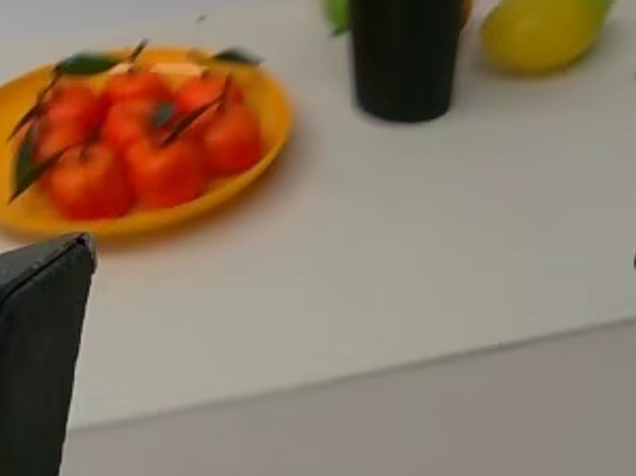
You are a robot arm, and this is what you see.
Where along the depth axis is pixel <328, 279>, counting from the camera?
A: 0.237 metres B: 0.393 metres

B

In this photo, does pixel <173, 158> lie less than 0.98 metres from the point the shot was taken from?
A: No B: Yes

B

Tell me the distance from the viewpoint to pixel <509, 394>.
A: 0.333 metres B: 0.656 metres

A

